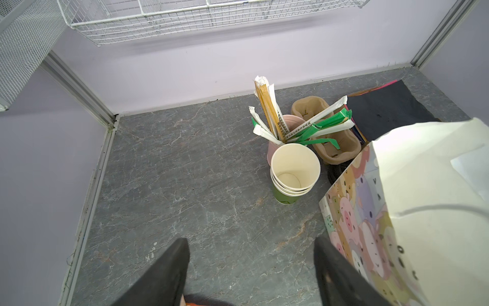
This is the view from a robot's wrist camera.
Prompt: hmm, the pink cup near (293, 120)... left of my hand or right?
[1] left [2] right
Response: [2] right

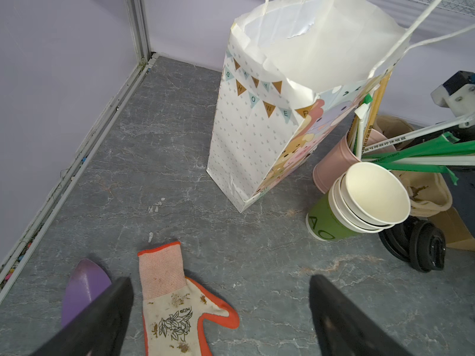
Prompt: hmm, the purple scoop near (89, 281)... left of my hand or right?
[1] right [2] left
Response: [2] left

